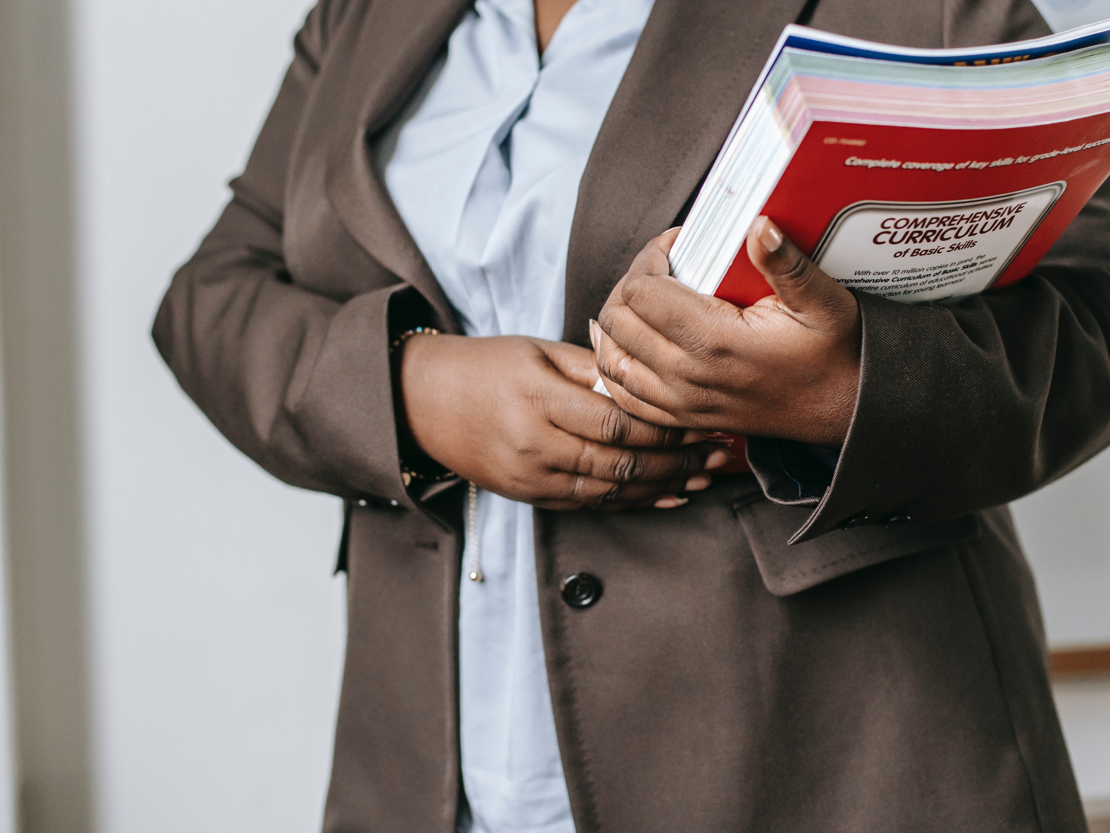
Q: Which is the far one, the blazer cuff at column 860, row 452 or the blazer lapel at column 689, row 73?
A: The blazer lapel.
Q: Quick question, how long is the blazer cuff at column 860, row 452?
A: Approximately 5.4 inches.
Q: Depth reading at the textbook at column 921, row 160?
A: Approximately 20.9 inches.
